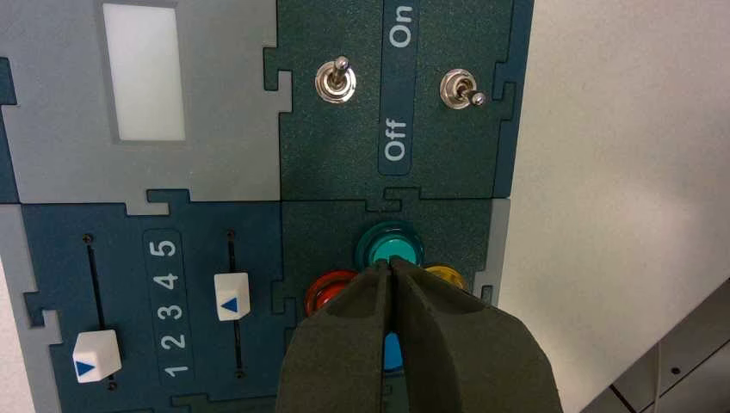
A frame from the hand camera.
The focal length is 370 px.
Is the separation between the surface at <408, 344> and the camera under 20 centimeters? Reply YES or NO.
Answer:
YES.
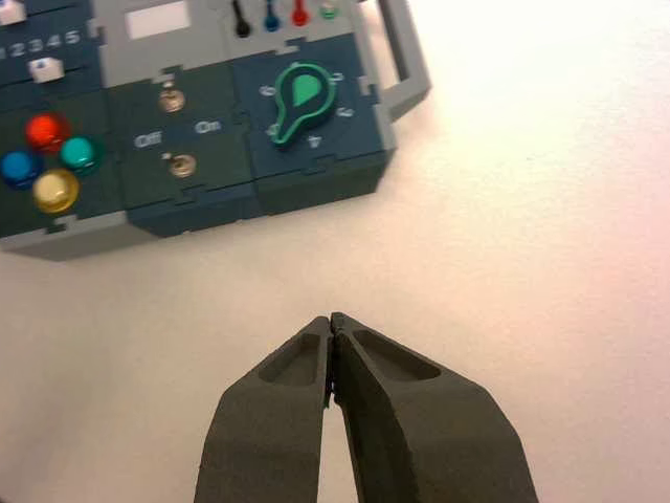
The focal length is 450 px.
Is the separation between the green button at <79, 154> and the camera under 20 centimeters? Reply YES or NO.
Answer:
NO.
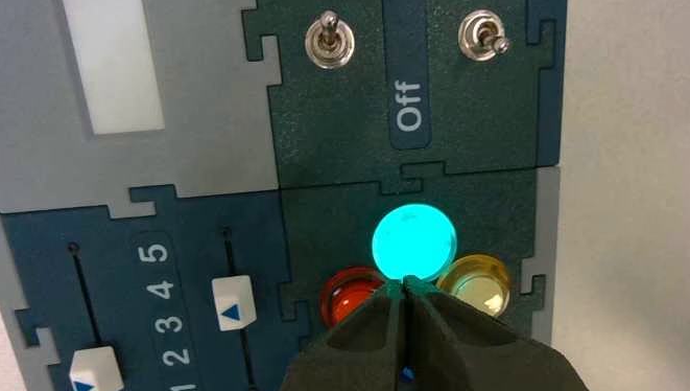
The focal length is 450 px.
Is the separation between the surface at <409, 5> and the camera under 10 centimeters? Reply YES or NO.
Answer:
NO.
